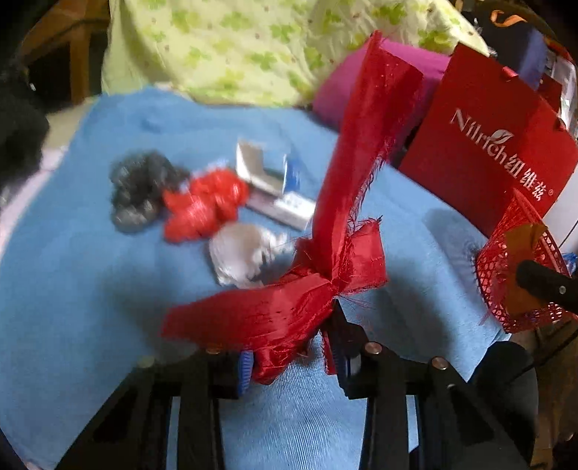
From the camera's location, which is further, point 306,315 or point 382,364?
point 306,315

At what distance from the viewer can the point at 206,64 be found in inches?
23.47

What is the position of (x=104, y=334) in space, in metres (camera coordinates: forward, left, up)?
(0.127, 0.153, -0.079)

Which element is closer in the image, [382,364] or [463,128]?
[382,364]

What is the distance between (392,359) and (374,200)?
28.8 centimetres

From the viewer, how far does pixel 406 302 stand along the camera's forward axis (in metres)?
0.202

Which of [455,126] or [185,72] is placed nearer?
[455,126]

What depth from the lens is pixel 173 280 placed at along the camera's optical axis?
18.0cm

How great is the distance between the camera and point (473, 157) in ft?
0.954

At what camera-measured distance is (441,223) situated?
12.87 inches

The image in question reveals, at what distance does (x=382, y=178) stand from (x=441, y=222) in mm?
135

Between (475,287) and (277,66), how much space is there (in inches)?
35.66

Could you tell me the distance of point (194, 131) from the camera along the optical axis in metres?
0.403

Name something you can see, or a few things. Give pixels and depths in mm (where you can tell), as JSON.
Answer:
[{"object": "red ribbon bow", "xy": [313, 283], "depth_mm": 92}, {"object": "blue bed cover", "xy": [69, 290]}]

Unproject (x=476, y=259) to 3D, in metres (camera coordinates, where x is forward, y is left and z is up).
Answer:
(0.281, -0.310, -0.036)

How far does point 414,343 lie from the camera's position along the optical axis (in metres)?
0.172

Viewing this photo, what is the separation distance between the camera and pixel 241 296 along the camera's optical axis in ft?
0.250

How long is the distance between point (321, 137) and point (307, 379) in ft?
1.542
